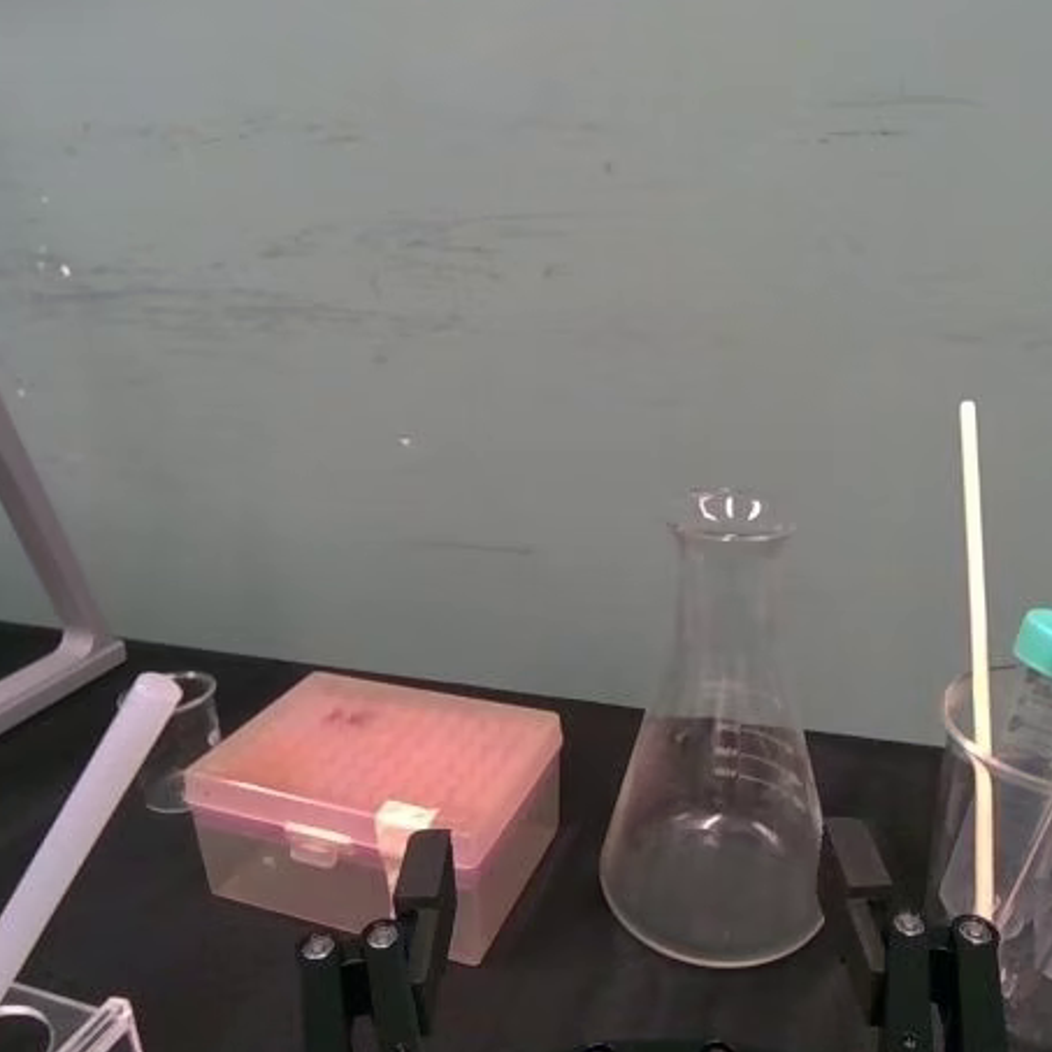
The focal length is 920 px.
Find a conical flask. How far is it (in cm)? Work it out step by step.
Location: (714, 767)
Opposite edges: (702, 493), (713, 967)
Apparent span = sqrt((713 - 702)^2 + (967 - 493)^2) = 474 px
Real span: about 15.8 cm
Depth = focal length * real span / apparent span = 920 * 15.8 / 474 = 30.7 cm
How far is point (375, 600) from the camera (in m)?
0.818
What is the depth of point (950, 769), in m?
0.296
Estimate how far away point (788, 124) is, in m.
0.590
